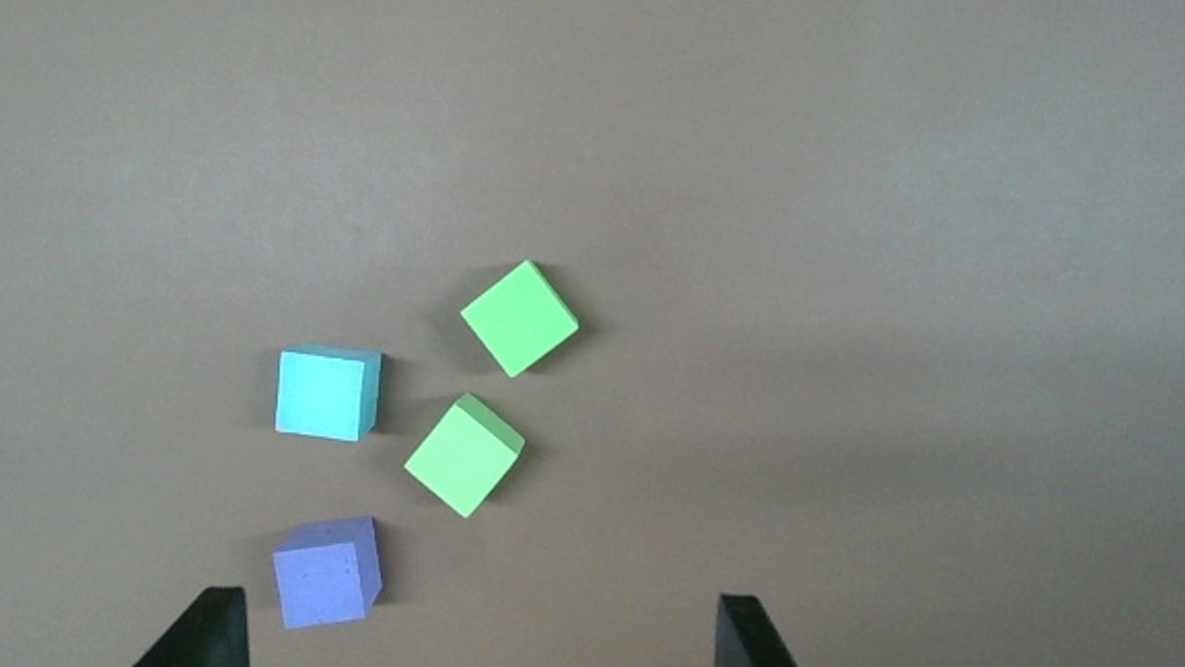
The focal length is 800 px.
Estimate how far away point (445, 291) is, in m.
0.62
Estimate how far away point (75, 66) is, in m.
0.61
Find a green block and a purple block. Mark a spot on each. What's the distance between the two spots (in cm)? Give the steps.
Green block: at (519, 316), depth ≈ 56.3 cm
Purple block: at (328, 563), depth ≈ 58.4 cm
Gap in the image plane ≈ 22.9 cm
Depth gap = 58.4 - 56.3 = 2.1 cm
Straight-line distance = sqrt(gap in the image plane^2 + depth gap^2) = sqrt(22.9^2 + 2.1^2) = 23.0 cm
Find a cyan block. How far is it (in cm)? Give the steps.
Position in the image: (328, 398)
Opposite edges: (278, 387), (378, 397)
Size in pixels = sqrt((378 - 278)^2 + (397 - 387)^2) = 100 px
Actual size ≈ 7.2 cm
Distance from the camera = focal length * actual size / size in pixels = 800 * 7.2 / 100 = 57.6 cm
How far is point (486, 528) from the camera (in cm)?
63.8
